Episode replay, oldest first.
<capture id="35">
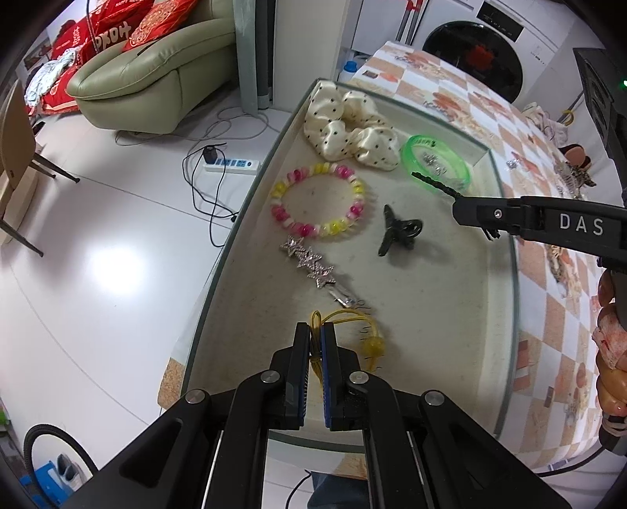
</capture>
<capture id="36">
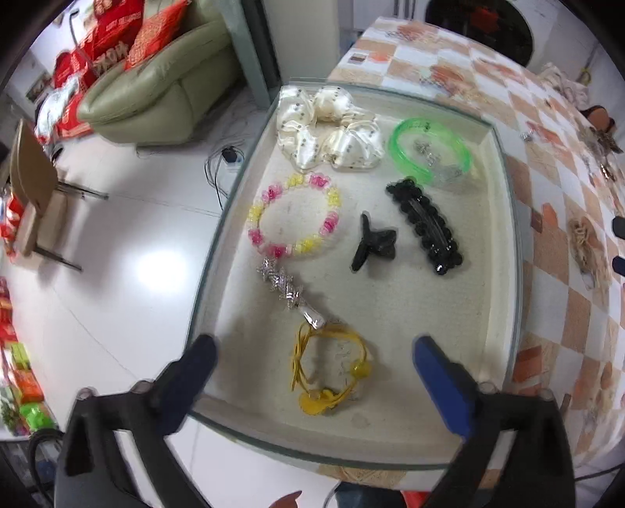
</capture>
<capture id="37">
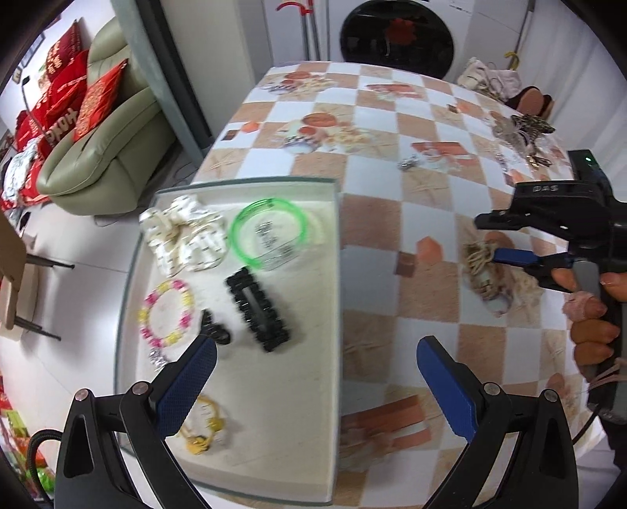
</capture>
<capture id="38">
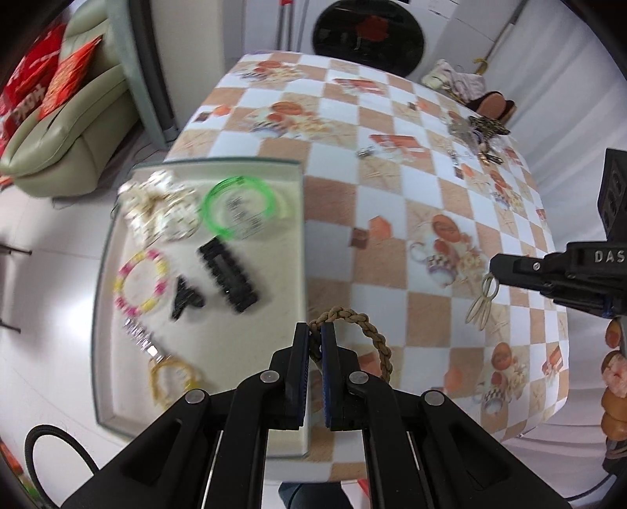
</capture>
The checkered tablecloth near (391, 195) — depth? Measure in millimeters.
298 mm.

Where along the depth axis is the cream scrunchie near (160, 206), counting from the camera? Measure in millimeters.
220 mm.

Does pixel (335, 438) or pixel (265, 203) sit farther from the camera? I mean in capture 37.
Pixel (265, 203).

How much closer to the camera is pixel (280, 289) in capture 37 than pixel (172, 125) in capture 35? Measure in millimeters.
480 mm.

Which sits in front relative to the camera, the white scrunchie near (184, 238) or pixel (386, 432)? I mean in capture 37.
Pixel (386, 432).

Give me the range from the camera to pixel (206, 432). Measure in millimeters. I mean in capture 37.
166 mm.

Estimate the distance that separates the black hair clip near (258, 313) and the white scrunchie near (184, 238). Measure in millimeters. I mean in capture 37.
105 mm.

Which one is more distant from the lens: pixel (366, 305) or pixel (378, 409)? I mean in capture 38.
Pixel (366, 305).

